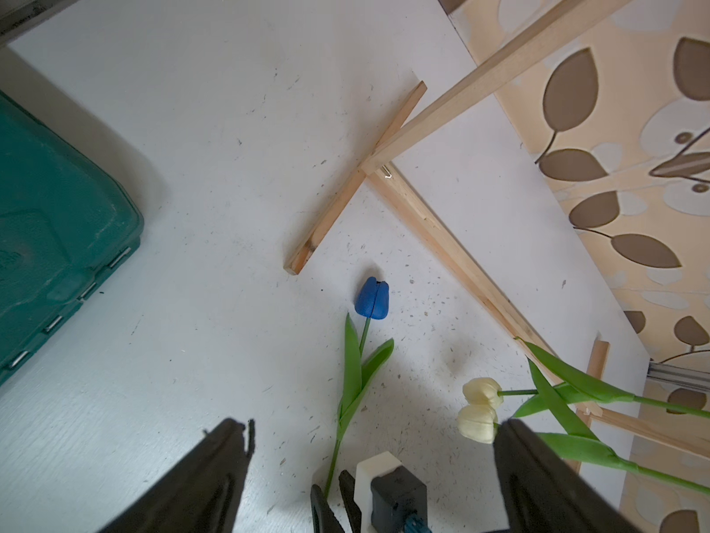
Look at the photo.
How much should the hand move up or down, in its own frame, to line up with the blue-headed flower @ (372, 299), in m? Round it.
It's 0.08 metres down.

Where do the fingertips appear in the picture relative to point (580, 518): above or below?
The fingertips appear above point (580, 518) in the picture.

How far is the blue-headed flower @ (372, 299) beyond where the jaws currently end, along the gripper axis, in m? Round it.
Around 0.20 metres forward.

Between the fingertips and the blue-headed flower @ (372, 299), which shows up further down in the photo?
In the photo, the fingertips appear further down.

